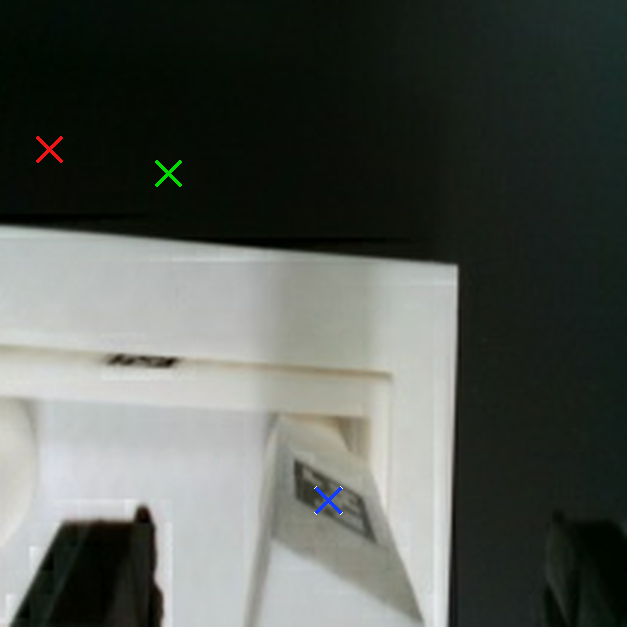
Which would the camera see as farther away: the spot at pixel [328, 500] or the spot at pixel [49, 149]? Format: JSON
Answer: {"result": "spot at pixel [49, 149]"}
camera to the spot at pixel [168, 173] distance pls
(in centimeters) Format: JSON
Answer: {"result_cm": 17.0}
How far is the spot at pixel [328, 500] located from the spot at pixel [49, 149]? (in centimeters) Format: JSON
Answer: {"result_cm": 12.5}
